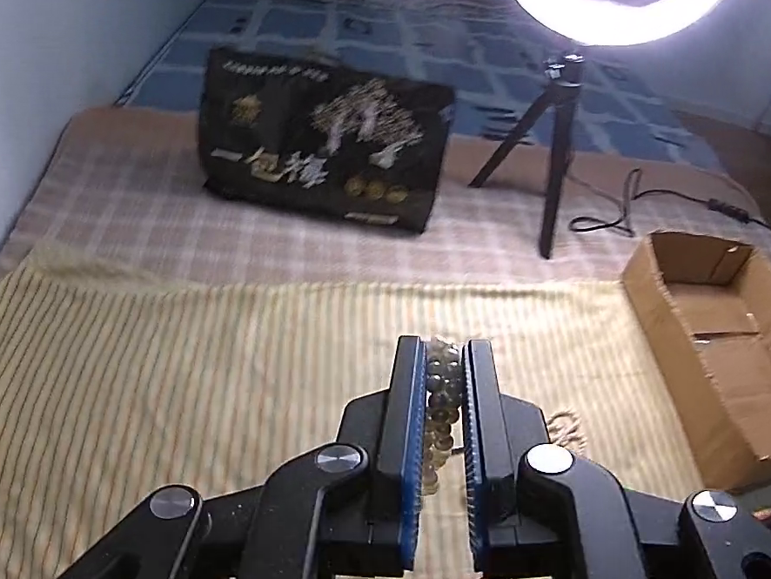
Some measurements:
Splitting the photo down the middle, which half would be safe to throw away if the cardboard box at (764, 405) is needed, right or left?
[A] right [B] left
[B] left
Which way should the gripper drift, left or right, to bump into the cardboard box at (764, 405)?
[A] left [B] right
[B] right
